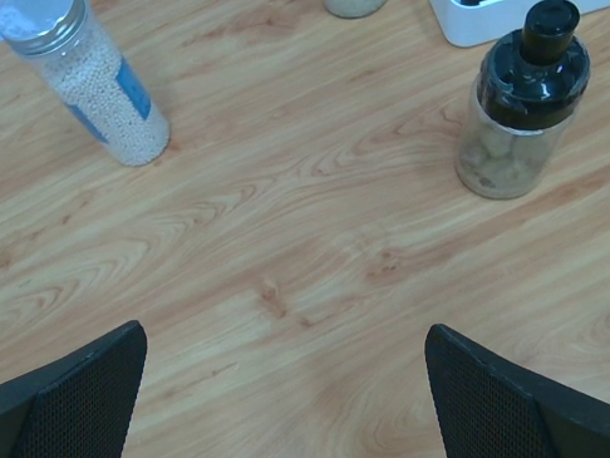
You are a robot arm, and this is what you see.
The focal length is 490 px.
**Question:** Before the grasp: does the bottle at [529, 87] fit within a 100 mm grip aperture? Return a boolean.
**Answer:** true

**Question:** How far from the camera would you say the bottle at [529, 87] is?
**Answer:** 268 mm

